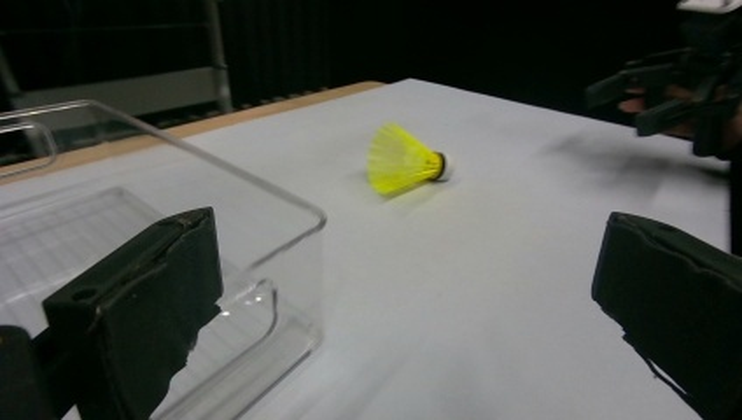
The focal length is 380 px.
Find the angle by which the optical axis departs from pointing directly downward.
58 deg.
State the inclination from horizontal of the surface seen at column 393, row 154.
73 deg.
